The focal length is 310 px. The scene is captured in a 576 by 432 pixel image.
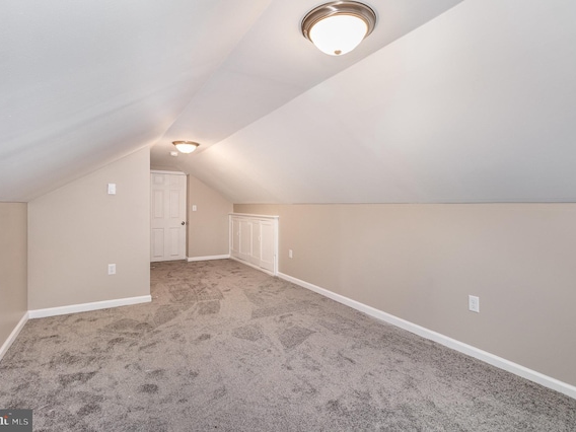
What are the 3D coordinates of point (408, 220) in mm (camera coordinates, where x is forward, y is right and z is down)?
(2977, 1160, 44)

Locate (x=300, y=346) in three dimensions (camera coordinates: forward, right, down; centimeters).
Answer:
(262, 11, 111)

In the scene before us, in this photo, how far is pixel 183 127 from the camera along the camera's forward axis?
319cm

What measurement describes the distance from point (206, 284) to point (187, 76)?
3505 millimetres

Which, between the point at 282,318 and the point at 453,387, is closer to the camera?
the point at 453,387

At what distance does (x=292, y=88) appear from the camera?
221 cm

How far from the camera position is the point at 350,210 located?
364 cm

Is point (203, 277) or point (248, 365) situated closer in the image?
point (248, 365)

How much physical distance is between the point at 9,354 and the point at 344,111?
3.21 metres

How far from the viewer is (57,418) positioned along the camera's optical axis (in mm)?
1706

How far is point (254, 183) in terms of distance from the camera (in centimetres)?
481

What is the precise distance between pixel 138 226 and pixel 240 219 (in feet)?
9.01

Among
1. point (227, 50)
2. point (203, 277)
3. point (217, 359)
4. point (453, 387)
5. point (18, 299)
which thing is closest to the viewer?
point (227, 50)

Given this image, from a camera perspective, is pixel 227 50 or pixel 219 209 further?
pixel 219 209

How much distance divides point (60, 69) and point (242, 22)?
0.77 m

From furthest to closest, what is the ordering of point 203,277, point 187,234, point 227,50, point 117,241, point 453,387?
point 187,234, point 203,277, point 117,241, point 453,387, point 227,50

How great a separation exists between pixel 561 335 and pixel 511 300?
0.32 m

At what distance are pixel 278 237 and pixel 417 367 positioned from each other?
10.3ft

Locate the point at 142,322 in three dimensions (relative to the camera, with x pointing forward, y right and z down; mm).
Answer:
(3118, -1477, 1085)

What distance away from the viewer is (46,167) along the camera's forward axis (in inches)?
81.8

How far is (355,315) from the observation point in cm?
332

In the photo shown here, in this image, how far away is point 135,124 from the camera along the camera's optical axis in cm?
219

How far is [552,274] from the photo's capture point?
2047 millimetres
